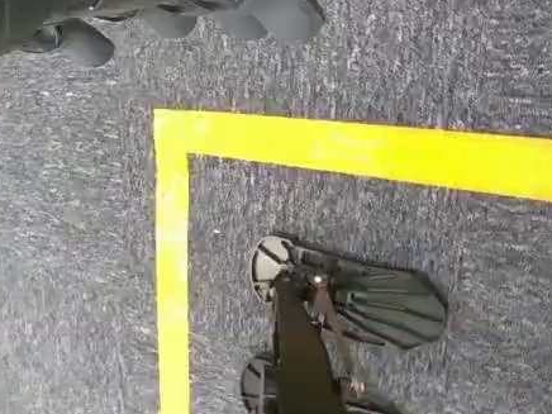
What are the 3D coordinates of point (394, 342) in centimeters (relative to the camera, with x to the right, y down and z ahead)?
(12.4, 14.7, 61.7)

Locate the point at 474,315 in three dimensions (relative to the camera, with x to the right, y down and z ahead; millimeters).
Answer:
(195, 109, 585)

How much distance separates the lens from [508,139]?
537 millimetres

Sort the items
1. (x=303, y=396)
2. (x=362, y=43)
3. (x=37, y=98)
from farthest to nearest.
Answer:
(x=37, y=98), (x=362, y=43), (x=303, y=396)

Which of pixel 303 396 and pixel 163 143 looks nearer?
pixel 303 396

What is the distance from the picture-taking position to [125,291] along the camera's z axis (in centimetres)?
79.5

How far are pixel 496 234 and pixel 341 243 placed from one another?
15.4 cm

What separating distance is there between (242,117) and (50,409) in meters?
0.69

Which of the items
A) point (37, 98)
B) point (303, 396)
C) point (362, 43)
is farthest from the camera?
point (37, 98)

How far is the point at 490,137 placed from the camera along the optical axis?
54.2 centimetres

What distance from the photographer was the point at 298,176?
0.63 metres

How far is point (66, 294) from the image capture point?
0.86 meters

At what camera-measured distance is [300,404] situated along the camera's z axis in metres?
0.39

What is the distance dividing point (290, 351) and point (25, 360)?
705 millimetres

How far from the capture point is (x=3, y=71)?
0.80 meters

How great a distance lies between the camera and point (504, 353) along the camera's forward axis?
22.90 inches

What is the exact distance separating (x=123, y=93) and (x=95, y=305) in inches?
13.62

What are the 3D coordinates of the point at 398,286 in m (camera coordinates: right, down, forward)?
(0.125, 0.084, 0.600)

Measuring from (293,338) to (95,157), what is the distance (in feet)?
1.43

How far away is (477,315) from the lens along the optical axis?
0.58 meters

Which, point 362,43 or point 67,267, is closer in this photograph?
point 362,43

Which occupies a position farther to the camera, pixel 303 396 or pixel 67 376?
pixel 67 376

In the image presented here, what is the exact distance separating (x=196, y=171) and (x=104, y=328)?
12.99 inches
